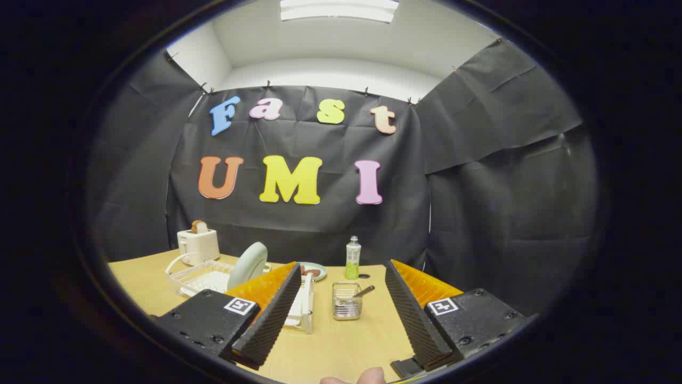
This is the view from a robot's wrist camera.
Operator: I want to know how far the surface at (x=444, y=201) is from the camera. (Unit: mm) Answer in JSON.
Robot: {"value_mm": 905}
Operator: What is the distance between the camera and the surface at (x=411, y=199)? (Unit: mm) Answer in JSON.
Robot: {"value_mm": 1045}
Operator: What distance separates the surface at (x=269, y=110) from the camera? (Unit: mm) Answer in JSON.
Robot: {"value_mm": 948}
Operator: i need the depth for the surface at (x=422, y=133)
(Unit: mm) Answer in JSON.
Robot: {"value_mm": 1111}
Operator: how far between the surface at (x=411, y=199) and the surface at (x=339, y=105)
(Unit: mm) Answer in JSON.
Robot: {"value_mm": 892}
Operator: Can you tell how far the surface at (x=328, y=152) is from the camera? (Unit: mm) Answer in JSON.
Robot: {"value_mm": 1013}
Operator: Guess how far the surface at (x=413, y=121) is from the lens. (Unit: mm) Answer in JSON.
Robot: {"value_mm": 1133}
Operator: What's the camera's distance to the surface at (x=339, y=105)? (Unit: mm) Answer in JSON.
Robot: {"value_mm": 1066}
